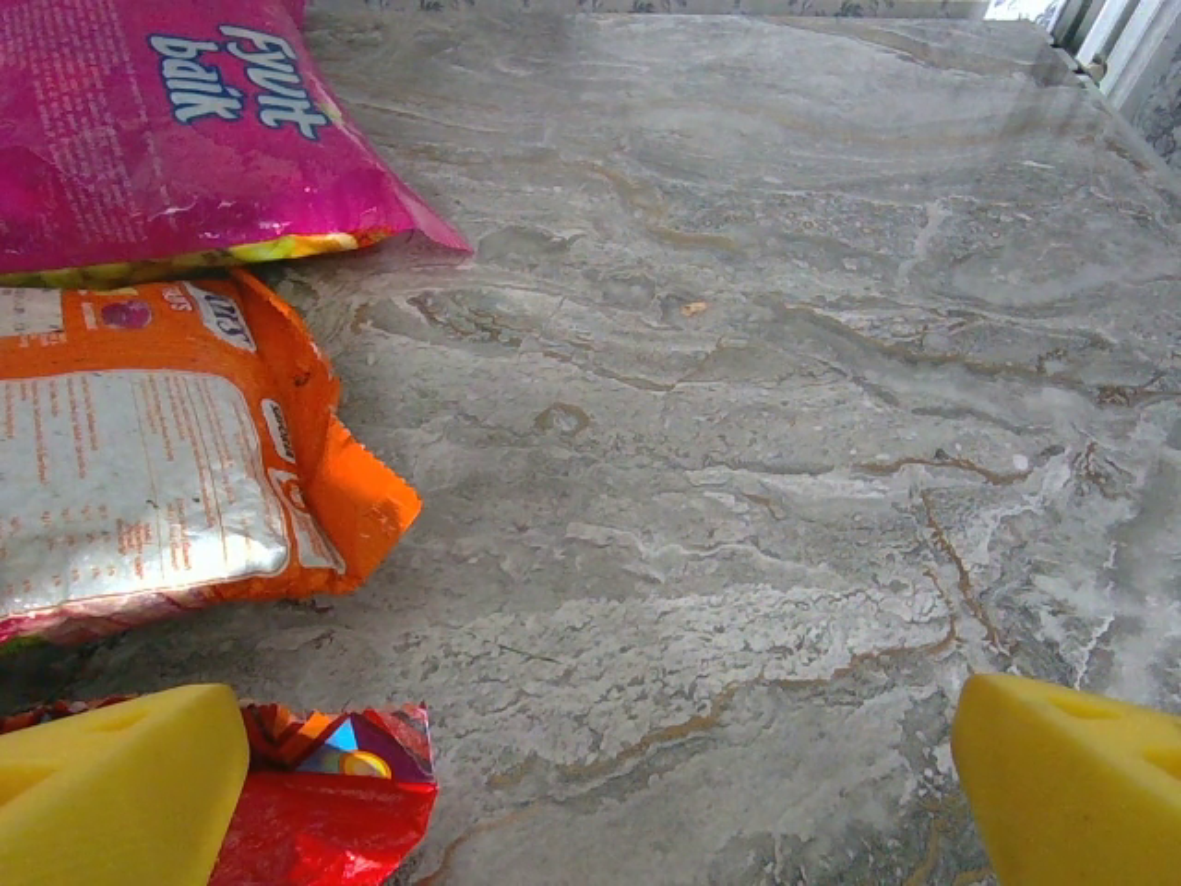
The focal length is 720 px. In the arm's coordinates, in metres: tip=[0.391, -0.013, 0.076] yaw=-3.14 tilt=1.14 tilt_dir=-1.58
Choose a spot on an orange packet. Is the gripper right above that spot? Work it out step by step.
Orange packet: pixel (181, 469)
Where the gripper would land: (596, 823)
Gap right in the picture ≈ -0.082 m
Gap up in the picture ≈ 0.055 m
Picture right, in the arm's axes = (cos(yaw), sin(yaw)) = (cos(-3.14), sin(-3.14)) = (-1.000, -0.002)
Picture up, in the arm's axes = (-sin(yaw), cos(yaw)) = (0.002, -1.000)
Move = gap right × picture right + gap up × picture up = -0.082 × (-1.000, -0.002) + 0.055 × (0.002, -1.000) = (0.082, -0.055) m
Goal = tip + move = (0.391, -0.013) + (0.082, -0.055) = (0.473, -0.068) m
Distance to move = √(0.082² + (-0.055)²) = 0.099 m
Lined up (within 0.02 m)? 0.099 ≥ 0.02, so no
